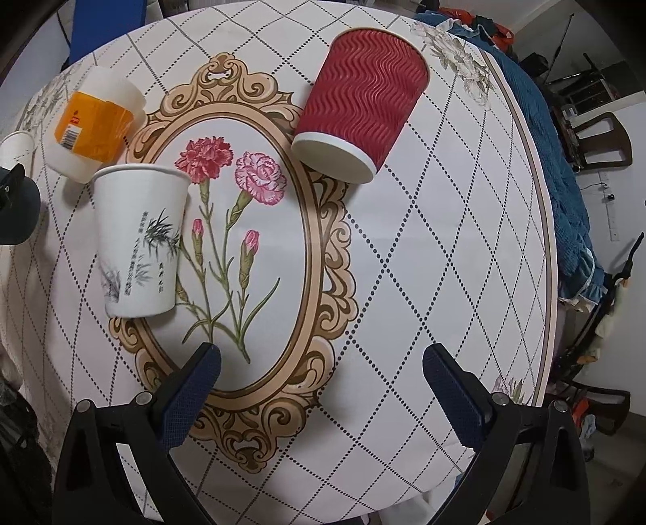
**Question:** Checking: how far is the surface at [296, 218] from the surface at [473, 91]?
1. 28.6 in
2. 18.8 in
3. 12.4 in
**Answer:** 3

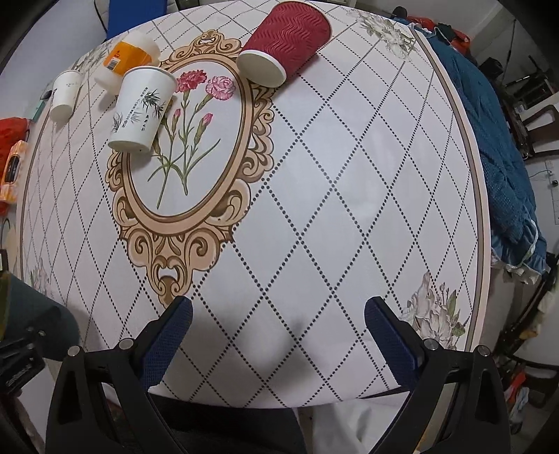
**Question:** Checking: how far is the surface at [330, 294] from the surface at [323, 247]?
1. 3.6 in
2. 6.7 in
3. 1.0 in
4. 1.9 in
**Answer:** 4

